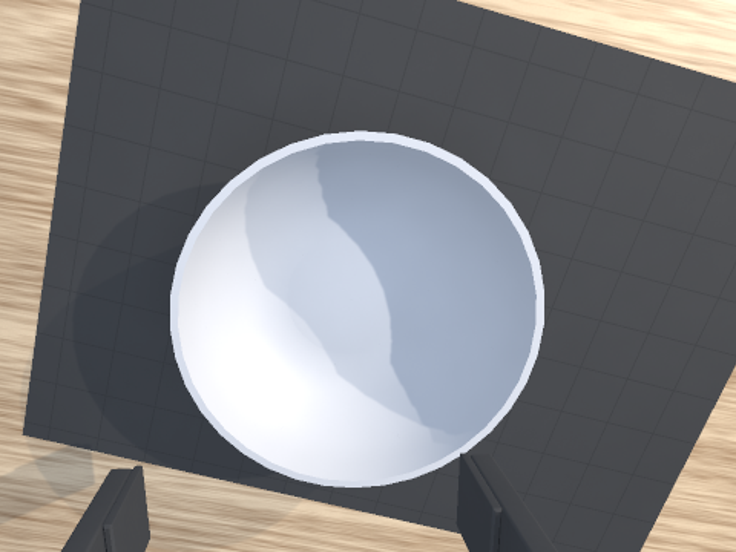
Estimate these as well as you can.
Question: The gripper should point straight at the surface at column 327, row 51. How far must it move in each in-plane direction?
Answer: 1.2 cm to the right, 12.3 cm up

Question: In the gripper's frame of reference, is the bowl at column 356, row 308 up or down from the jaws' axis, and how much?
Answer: 1.6 cm up

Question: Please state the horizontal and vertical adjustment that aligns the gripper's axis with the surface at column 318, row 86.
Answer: 0.8 cm to the right, 11.0 cm up

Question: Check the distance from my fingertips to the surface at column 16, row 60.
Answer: Approximately 19.8 cm

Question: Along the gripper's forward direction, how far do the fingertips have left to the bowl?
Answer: Approximately 10.3 cm

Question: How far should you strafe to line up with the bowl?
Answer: 2.6 cm to the right

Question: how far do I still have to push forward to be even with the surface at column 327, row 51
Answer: Approximately 10.6 cm

